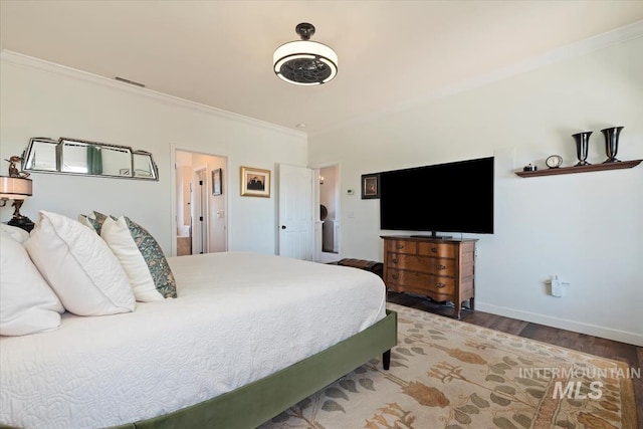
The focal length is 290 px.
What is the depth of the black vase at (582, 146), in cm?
261.1
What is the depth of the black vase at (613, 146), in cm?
247.5
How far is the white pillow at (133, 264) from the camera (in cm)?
133.7
